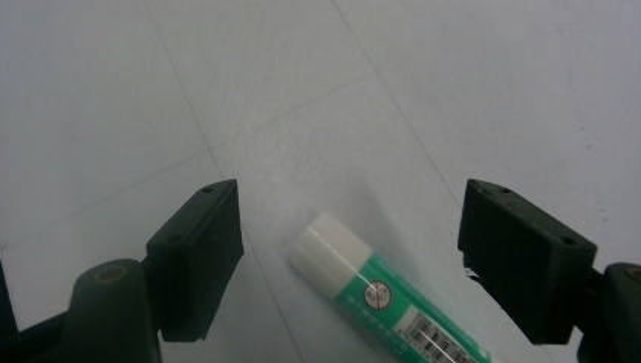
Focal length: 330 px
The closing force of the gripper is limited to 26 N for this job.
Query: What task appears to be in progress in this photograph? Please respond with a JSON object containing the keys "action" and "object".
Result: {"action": "approach, apparently to grasp", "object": "green glue stick with a white cap"}
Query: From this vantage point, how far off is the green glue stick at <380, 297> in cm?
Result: 12.4 cm.
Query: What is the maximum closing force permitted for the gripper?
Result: The maximum permitted closing force is 26 N.
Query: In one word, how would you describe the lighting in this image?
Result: Dim
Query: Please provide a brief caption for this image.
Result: Green glue stick between open gripper fingers
